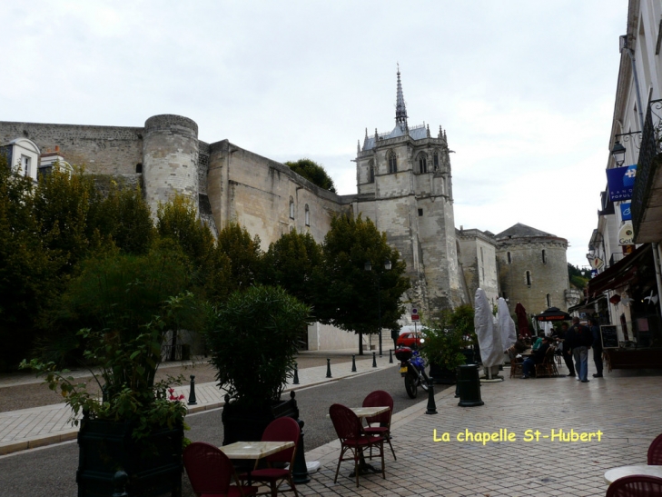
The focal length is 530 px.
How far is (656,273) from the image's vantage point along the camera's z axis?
13.8 m

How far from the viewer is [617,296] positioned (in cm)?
1796

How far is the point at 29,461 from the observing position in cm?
677

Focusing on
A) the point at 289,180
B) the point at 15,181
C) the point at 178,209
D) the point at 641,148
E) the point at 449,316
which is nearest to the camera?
the point at 641,148

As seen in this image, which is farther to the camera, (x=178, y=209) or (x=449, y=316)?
(x=178, y=209)

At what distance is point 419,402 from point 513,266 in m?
60.5

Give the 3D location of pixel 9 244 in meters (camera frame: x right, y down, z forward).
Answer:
(-10.74, -0.12, 17.54)

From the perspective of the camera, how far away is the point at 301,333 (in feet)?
18.3

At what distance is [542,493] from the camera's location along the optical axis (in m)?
4.34

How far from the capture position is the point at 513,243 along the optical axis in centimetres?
6677

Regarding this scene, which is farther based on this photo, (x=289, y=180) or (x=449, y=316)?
(x=289, y=180)

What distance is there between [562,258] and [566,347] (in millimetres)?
54963

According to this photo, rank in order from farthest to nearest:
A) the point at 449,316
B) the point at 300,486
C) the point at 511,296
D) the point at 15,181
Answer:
the point at 511,296
the point at 15,181
the point at 449,316
the point at 300,486

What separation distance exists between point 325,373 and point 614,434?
12.3 metres

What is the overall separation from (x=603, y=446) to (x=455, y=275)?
48.4 m

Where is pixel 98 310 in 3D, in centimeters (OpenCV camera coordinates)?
(-286, 76, 645)

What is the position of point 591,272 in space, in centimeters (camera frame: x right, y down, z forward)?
(1690, 153, 3408)

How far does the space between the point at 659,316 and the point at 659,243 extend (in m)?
2.56

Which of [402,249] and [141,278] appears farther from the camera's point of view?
[402,249]

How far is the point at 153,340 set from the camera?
4534mm

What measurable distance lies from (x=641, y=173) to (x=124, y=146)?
3115cm

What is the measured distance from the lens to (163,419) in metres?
4.31

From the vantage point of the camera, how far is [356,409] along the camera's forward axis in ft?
18.9
